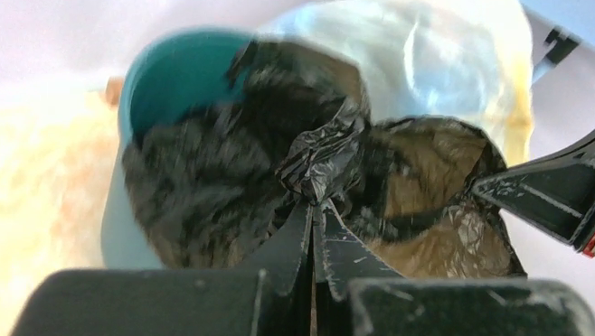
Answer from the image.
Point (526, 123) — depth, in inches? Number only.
16.1
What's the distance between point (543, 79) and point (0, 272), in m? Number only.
0.823
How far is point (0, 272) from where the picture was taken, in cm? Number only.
42.2
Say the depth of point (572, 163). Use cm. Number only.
27.3
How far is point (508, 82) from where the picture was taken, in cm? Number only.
40.2
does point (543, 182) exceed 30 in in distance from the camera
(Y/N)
N.
